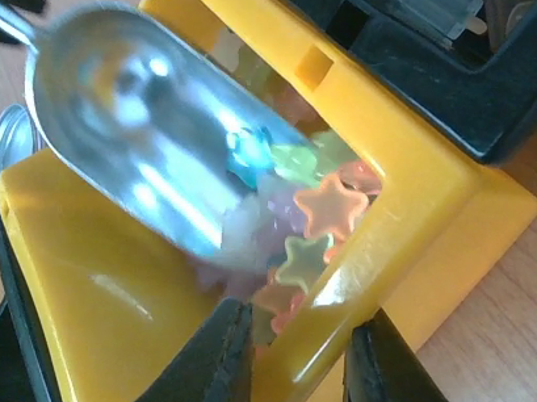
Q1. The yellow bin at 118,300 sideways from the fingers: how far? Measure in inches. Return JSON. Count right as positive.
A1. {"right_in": -2}

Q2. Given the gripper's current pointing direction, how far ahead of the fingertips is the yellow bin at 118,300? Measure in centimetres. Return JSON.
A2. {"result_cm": 5}

